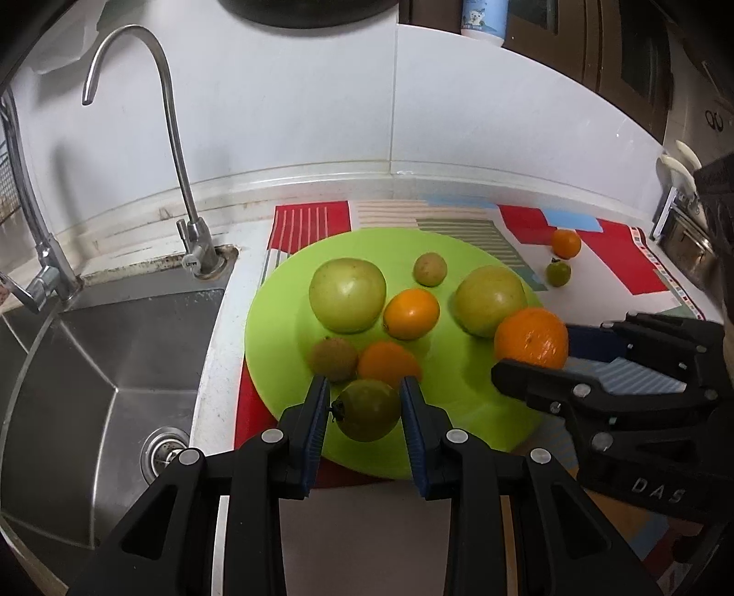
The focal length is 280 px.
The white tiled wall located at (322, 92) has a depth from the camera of 10.0 inches.
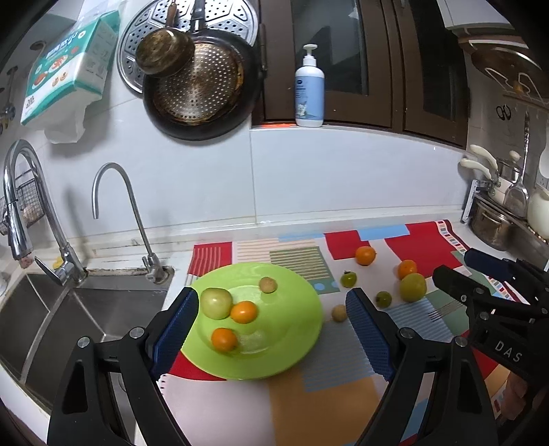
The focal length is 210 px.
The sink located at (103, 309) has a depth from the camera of 12.5 inches.
